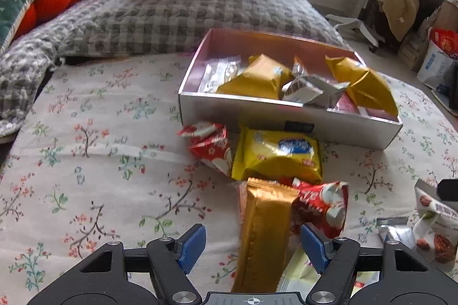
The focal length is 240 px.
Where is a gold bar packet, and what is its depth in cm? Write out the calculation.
Position in the image: (266, 237)
Edge pixels: (240, 234), (289, 241)
Size in pixels = sqrt((289 - 240)^2 + (241 - 234)^2) = 49 px
Physical size ≈ 3.6 cm
Depth = focal length * physical size / size in pixels = 240 * 3.6 / 49 = 17.6 cm
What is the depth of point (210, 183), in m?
0.215
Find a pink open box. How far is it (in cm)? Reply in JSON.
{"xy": [285, 110], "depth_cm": 22.8}
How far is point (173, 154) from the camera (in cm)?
22.7
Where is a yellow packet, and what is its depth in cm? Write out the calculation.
Position in the image: (279, 155)
Edge pixels: (236, 153), (320, 157)
Size in pixels = sqrt((320 - 236)^2 + (157 - 153)^2) = 84 px
Physical size ≈ 8.1 cm
Depth = focal length * physical size / size in pixels = 240 * 8.1 / 84 = 23.1 cm
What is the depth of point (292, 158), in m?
0.212
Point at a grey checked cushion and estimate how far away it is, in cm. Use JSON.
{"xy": [178, 16], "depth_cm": 32.3}
